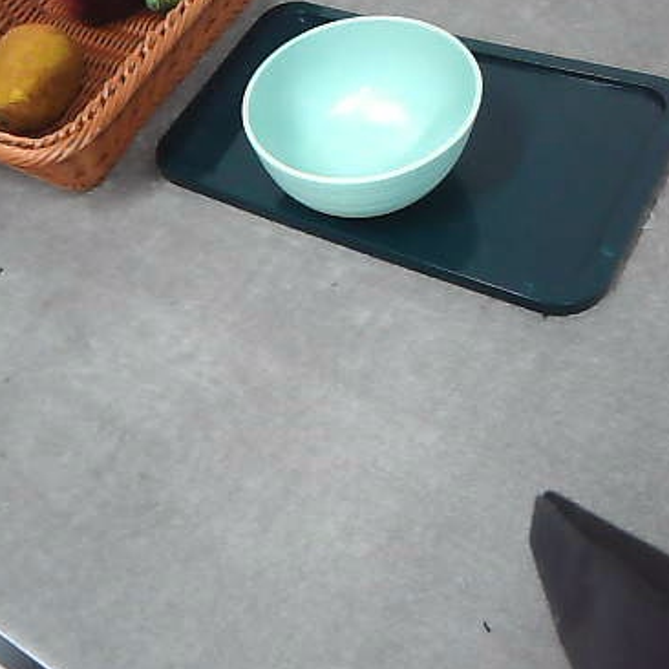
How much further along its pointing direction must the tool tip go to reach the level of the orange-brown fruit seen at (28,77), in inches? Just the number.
16.0

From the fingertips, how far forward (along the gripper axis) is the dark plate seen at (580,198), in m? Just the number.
0.312

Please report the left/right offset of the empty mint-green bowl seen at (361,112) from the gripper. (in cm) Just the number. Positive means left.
-7.5

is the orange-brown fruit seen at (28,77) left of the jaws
Yes

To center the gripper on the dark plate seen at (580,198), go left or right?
right

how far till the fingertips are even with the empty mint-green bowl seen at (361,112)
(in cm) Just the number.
37.8

